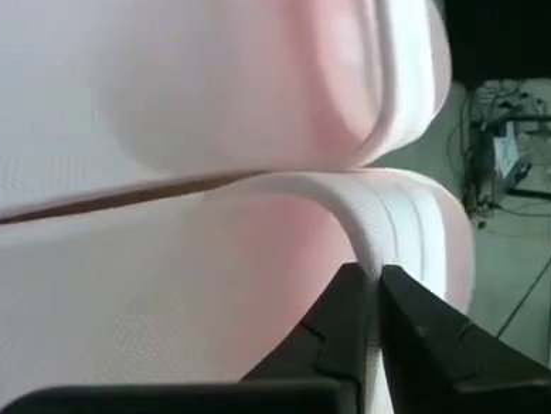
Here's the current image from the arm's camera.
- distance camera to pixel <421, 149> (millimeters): 2319
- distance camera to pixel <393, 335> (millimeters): 85
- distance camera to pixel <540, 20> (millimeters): 1936
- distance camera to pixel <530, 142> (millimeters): 2871
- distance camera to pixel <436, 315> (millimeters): 75
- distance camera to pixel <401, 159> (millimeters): 2212
